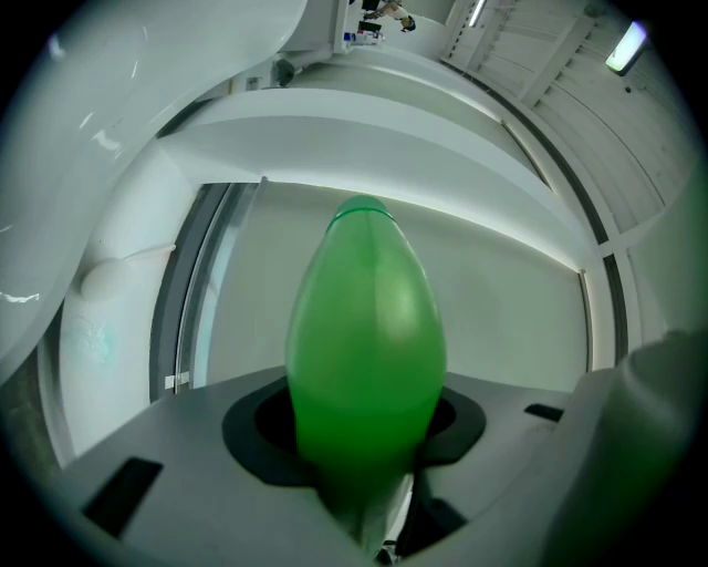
**Question:** Distance from point column 310, row 183 to point column 302, row 177? In inches, please.
**Answer:** 1.1

**Question:** How far from the camera would you say point column 310, row 183 is? In inches, please.
**Answer:** 16.1

**Question:** Estimate the distance between the camera and point column 302, row 177. In inches, please.
**Answer:** 15.8

